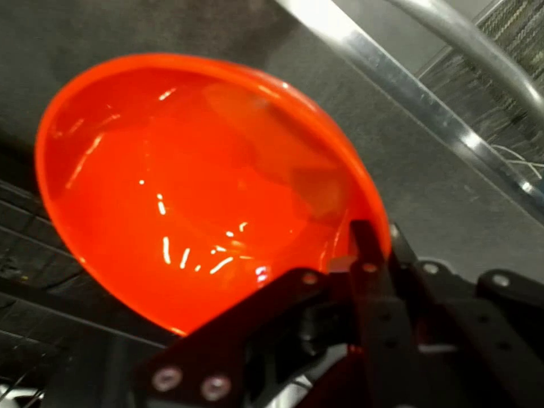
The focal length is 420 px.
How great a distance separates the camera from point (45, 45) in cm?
26.7

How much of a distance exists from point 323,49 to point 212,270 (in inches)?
6.13

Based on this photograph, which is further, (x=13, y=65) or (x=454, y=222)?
(x=454, y=222)

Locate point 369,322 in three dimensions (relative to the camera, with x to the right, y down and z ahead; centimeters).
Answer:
(2.2, 2.7, 9.2)

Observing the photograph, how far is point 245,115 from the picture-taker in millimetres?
165

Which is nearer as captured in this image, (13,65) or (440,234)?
(13,65)

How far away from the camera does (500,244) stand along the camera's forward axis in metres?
0.39

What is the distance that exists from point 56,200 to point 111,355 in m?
0.20

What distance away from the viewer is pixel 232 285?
20.6 cm

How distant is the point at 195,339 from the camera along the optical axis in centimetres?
9.5

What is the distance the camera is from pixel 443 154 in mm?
316

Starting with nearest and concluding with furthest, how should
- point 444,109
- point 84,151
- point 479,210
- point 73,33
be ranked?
point 84,151
point 73,33
point 444,109
point 479,210

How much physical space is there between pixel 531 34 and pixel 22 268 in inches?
54.31

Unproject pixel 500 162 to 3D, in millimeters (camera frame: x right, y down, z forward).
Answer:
(186, -34, 327)

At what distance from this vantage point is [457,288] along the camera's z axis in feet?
0.37

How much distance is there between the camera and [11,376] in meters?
0.49

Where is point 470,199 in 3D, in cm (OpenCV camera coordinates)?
(17.2, -0.4, 34.9)

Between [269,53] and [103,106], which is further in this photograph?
[269,53]

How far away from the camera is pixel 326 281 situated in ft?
0.38

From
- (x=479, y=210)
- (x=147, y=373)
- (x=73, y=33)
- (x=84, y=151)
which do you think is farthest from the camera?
(x=479, y=210)

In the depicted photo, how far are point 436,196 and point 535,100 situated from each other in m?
0.11

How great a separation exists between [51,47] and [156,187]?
144mm

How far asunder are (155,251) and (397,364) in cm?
14.5
